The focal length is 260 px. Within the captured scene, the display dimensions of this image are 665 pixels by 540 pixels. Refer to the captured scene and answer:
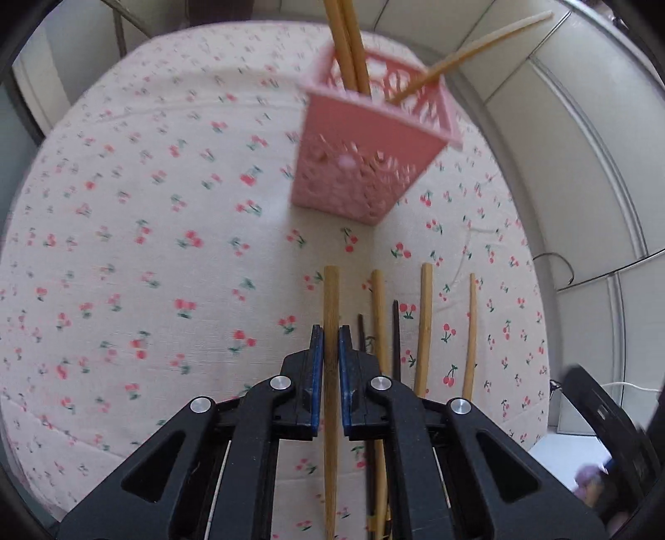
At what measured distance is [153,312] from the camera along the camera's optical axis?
11.7 cm

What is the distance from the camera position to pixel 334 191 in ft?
0.422

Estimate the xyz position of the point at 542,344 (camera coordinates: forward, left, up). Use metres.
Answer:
(0.188, -0.214, -0.075)

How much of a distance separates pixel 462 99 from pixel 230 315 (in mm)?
1136

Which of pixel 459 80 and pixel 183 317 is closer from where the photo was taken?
pixel 183 317

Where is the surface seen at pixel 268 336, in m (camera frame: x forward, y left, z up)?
(0.132, 0.034, -0.035)

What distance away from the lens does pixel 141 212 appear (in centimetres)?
12.8

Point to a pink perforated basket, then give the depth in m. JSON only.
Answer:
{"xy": [366, 154], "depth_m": 0.097}

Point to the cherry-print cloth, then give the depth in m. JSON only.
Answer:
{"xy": [166, 216], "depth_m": 0.132}

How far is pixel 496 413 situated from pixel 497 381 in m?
0.028

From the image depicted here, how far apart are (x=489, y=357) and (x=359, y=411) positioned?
15.2 cm

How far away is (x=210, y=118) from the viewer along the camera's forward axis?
0.522ft

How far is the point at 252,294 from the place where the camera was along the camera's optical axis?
13.6 centimetres

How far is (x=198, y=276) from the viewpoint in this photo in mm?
130

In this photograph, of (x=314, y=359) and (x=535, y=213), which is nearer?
(x=314, y=359)

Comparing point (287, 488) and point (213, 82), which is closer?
point (287, 488)

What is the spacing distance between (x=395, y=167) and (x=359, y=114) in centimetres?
3.3

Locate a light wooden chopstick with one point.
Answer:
[331, 299]

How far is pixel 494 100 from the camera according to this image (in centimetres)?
64.2

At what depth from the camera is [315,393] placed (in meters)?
0.078
